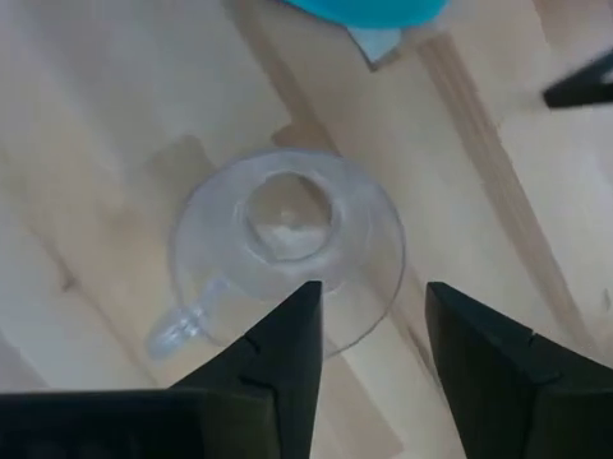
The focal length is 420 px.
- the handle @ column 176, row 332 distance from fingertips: 14.7 centimetres
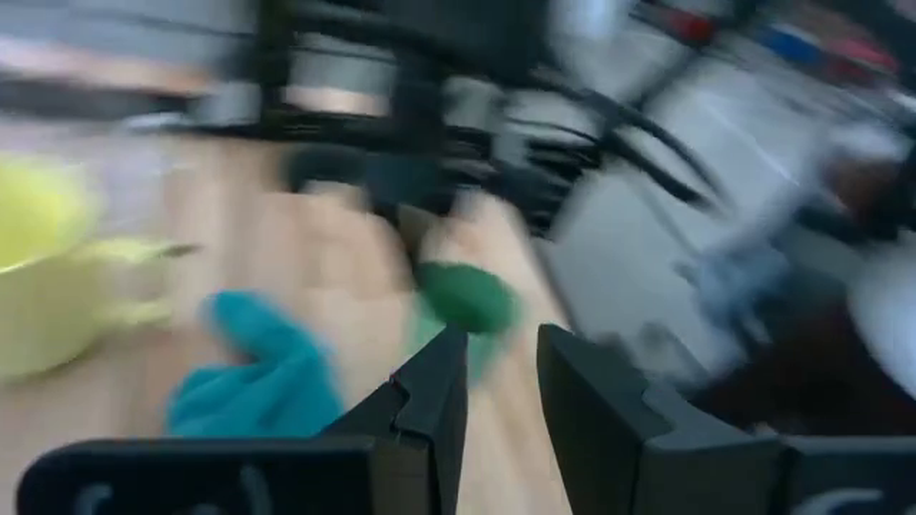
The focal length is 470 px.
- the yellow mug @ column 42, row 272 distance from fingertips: 22.2 centimetres
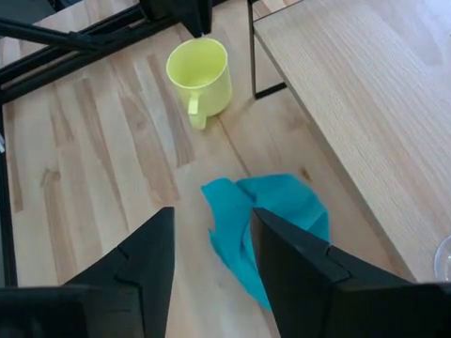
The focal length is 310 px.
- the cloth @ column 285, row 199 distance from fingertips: 26.9 centimetres
